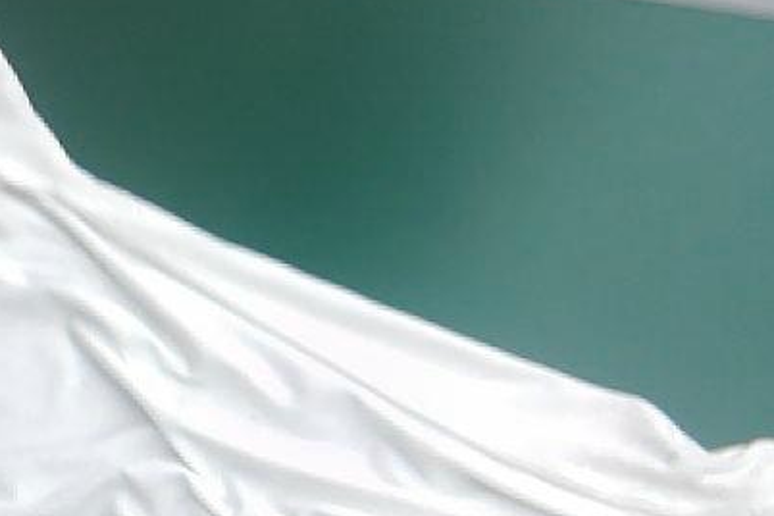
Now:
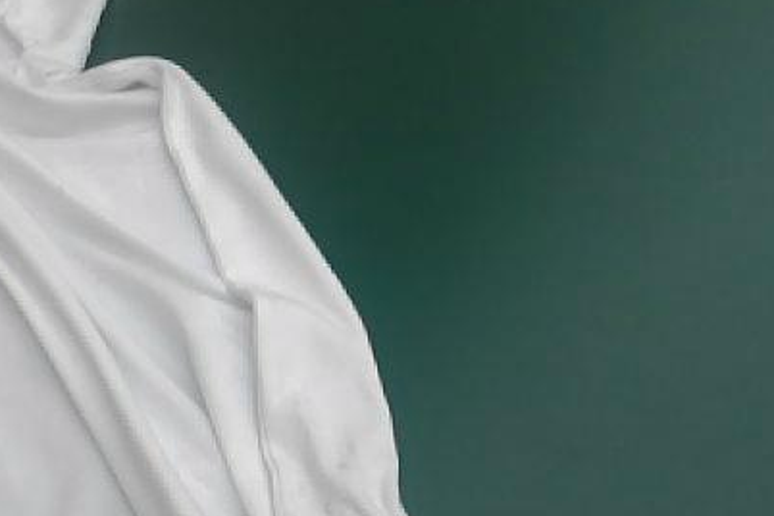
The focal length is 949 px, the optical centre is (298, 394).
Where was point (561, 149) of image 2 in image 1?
[362, 183]
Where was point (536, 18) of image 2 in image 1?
[326, 80]
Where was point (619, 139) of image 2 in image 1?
[409, 167]
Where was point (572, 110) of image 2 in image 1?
[367, 150]
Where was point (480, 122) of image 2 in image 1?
[291, 173]
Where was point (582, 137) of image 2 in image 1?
[378, 171]
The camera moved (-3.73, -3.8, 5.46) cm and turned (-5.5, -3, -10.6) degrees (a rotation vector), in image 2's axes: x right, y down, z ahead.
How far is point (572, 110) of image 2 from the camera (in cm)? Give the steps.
Match in image 1: (367, 150)
Lens distortion: small
With the camera's turn undone = (367, 150) rotated by (5.5, 3, 10.6) degrees = (474, 71)
Disparity in x = 474 - 572 = -98 px
Pixels from centre = 474 - 298 = 176 px
Depth = (focal length · move right - pixels from centre · move ahead) / disparity = (949 · (-3.73) - 176 · 5.46) / (-98) = (-3539.77 - 960.96) / (-98) = -4500.73 / (-98) = 45.9 cm
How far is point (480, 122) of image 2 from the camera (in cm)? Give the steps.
Match in image 1: (291, 173)
Lens distortion: small
With the camera's turn undone = (291, 173) rotated by (5.5, 3, 10.6) degrees = (392, 82)
Disparity in x = 392 - 480 = -88 px
Pixels from centre = 392 - 298 = 94 px
Depth = (focal length · move right - pixels from centre · move ahead) / disparity = (949 · (-3.73) - 94 · 5.46) / (-88) = (-3539.77 - 513.24) / (-88) = -4053.01 / (-88) = 46.1 cm
